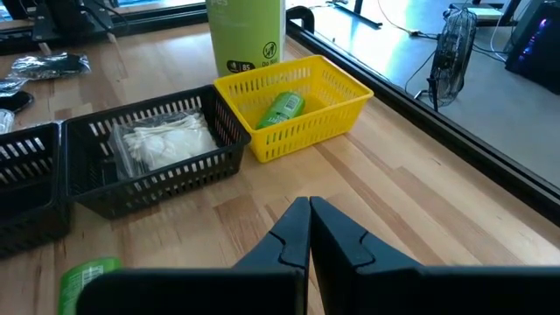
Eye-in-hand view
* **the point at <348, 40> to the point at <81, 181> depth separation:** 2481 millimetres
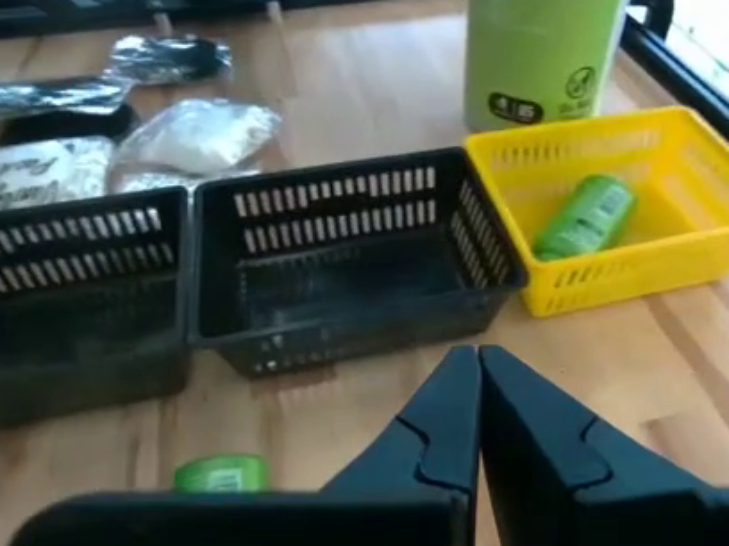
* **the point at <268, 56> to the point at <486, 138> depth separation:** 203 millimetres
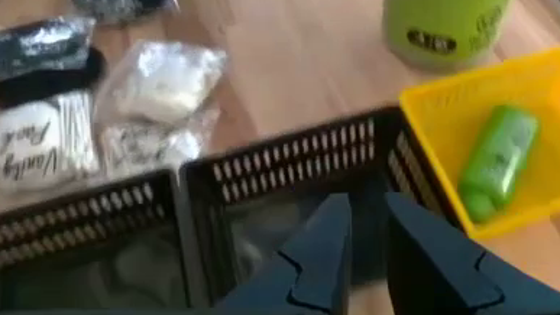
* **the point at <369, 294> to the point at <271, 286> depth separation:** 243 millimetres
